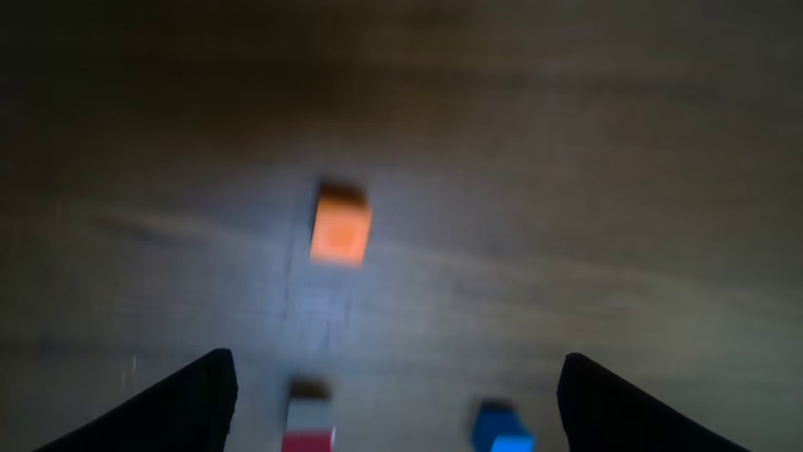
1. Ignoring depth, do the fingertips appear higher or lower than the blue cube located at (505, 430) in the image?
higher
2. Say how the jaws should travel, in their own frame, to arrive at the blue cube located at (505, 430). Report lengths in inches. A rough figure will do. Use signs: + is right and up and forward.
(2, -6, 4)
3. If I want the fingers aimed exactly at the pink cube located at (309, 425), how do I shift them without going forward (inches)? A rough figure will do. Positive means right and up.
(-2, -5)
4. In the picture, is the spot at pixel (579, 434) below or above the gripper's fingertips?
below
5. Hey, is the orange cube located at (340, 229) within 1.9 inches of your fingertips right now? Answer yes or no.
no
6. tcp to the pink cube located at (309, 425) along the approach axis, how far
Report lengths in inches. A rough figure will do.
3
